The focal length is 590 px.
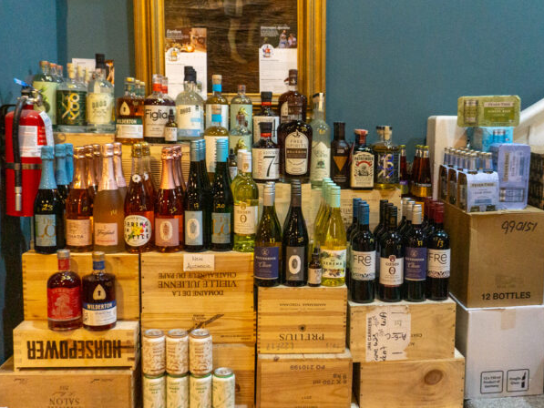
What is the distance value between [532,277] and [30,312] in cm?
186

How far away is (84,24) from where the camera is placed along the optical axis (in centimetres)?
269

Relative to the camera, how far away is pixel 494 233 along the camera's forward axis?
221 centimetres

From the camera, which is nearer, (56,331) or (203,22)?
(56,331)

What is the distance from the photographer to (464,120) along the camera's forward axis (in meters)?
2.55

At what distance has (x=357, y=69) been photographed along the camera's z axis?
2742 millimetres

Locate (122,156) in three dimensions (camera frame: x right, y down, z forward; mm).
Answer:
(-554, -179, 2239)

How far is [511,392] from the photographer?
2.29 metres

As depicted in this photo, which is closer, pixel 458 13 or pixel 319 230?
pixel 319 230

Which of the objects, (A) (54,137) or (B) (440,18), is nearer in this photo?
(A) (54,137)

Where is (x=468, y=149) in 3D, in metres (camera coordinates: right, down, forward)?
(0.84, -0.23, 2.45)

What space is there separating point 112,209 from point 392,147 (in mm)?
1125

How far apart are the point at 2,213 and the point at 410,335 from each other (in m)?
1.54

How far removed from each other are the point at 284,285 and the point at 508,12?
1728mm

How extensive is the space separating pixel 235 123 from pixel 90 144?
62 cm

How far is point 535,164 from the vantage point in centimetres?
240

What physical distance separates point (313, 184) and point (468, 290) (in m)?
0.73

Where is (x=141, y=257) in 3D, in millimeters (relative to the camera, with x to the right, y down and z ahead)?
(-455, 187, 2111)

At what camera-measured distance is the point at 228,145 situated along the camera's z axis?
7.50ft

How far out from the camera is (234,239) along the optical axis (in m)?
2.18

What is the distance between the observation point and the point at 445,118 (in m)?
2.63
